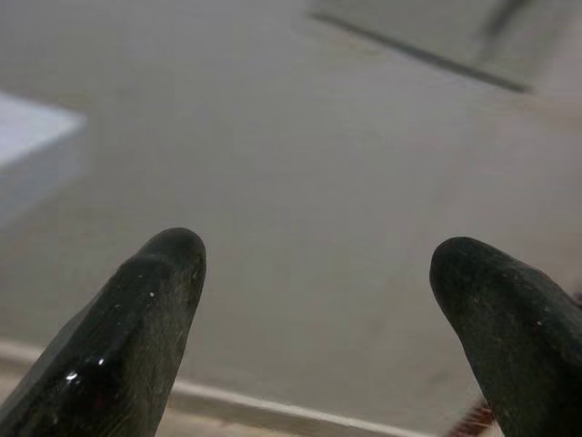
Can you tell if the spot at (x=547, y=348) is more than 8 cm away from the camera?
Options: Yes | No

No

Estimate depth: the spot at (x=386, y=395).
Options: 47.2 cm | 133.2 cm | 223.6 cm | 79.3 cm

79.3 cm

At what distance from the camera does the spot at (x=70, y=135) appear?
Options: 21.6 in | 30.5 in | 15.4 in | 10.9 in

10.9 in

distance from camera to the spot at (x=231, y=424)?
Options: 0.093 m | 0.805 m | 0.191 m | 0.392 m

0.805 m

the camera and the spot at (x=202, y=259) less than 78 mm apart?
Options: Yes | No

No

